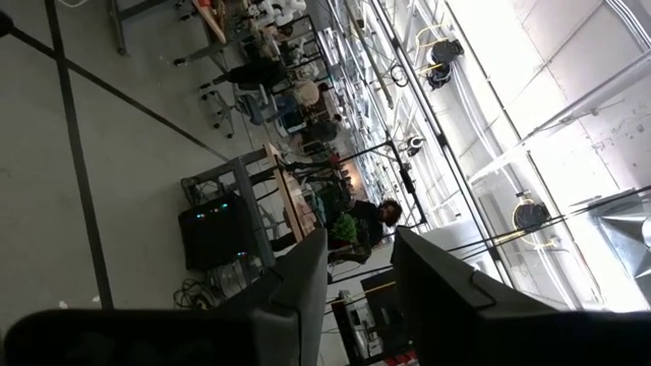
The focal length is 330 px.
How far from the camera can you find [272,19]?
136.92 inches

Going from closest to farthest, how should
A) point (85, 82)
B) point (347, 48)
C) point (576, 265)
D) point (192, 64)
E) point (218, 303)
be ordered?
point (85, 82) → point (218, 303) → point (576, 265) → point (192, 64) → point (347, 48)

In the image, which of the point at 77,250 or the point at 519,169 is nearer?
the point at 77,250

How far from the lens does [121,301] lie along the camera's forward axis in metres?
1.71

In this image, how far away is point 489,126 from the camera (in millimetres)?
3726

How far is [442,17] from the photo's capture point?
386.0 cm

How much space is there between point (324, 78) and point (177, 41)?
209.2cm

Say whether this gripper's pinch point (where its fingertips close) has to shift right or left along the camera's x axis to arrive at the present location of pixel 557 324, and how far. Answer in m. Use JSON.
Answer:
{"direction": "right", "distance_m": 0.017}

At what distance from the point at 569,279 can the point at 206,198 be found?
3.54 m

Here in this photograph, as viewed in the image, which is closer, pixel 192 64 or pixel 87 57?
pixel 87 57

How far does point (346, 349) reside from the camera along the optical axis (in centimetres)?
253.5

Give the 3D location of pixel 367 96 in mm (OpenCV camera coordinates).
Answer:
(639, -1376, 5064)

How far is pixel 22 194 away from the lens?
4.670 ft

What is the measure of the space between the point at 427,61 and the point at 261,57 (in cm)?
199.0

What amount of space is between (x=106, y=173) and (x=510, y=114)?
3.57 m

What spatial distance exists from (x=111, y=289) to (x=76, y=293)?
19.7 cm

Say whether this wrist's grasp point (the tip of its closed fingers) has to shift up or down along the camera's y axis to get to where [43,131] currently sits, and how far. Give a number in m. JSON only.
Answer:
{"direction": "up", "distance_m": 0.290}

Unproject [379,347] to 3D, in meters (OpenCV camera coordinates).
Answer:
(0.385, 1.154, 2.345)

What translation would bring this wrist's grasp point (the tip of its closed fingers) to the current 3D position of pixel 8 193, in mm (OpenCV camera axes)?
(-1339, 15, 1259)

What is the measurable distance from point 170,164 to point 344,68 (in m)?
3.25

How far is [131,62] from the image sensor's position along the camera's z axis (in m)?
2.70

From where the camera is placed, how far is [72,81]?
1.97 meters

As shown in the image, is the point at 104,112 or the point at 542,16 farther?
the point at 542,16

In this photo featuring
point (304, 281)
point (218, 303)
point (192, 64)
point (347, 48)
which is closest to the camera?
point (304, 281)

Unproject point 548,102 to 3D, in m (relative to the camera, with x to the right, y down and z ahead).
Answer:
(1.933, -0.725, 2.837)

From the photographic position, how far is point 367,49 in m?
4.88

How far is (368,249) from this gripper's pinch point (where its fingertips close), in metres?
2.83
